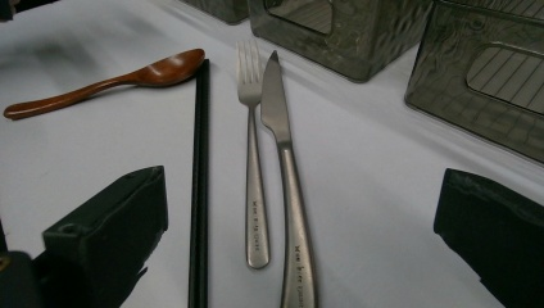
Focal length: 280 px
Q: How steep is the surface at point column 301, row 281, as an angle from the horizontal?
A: 3°.
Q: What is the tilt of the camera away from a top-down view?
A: 40°.
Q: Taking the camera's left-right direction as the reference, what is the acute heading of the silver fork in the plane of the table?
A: 84°.
